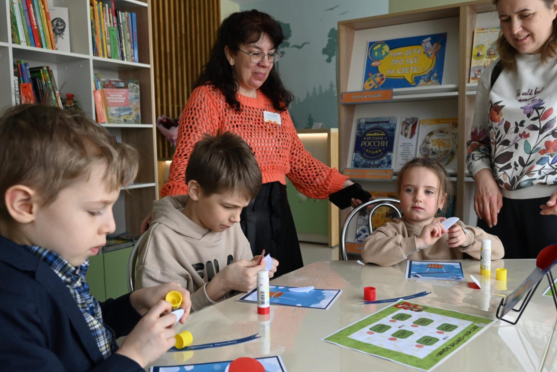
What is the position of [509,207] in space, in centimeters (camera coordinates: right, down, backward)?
(92, 9, -190)

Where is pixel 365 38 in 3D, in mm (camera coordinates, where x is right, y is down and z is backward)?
(618, -1047, -3436)

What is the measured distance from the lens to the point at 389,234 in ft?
6.00

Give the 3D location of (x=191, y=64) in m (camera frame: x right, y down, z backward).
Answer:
(-1.13, -1.58, -6.29)

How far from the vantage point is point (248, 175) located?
1536 millimetres

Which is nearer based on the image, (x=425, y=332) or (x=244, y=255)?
(x=425, y=332)

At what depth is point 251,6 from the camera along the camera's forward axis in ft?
22.7

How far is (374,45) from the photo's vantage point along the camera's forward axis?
338cm

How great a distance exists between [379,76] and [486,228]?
165cm

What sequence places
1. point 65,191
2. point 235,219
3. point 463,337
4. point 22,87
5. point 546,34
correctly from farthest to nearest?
point 22,87, point 546,34, point 235,219, point 463,337, point 65,191

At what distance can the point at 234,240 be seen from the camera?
5.58 feet

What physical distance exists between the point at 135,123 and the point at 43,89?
0.66m

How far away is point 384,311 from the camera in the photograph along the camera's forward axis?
1.19m

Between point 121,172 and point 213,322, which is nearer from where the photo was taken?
point 121,172

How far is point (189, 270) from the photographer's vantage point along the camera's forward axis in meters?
1.50

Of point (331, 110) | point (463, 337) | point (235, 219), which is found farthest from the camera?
point (331, 110)

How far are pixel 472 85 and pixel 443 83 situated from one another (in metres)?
0.25

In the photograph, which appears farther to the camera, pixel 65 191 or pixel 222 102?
pixel 222 102

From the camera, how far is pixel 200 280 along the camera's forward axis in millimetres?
1507

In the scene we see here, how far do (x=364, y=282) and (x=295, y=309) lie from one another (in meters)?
0.34

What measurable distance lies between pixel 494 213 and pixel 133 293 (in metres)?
1.44

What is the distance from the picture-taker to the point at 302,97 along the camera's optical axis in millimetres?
6577

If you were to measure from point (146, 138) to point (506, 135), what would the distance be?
100 inches
